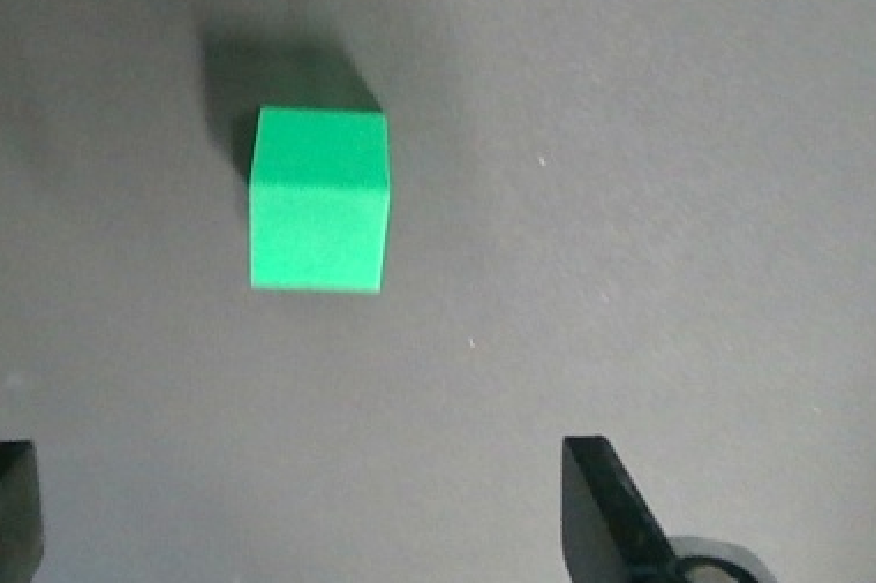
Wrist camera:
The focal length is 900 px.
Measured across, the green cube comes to 34 mm.
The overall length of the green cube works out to 48 mm.
